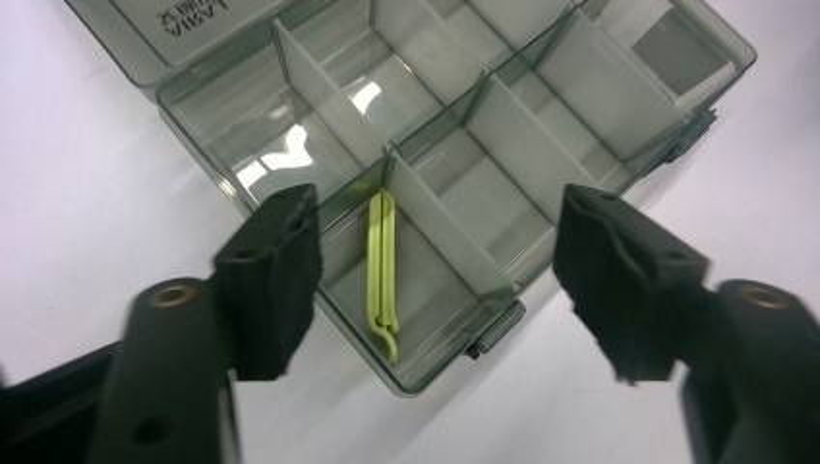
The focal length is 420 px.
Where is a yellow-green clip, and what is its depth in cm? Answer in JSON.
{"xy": [383, 269], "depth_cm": 16.1}
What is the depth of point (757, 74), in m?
0.224
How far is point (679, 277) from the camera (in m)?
0.070
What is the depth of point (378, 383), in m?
0.163
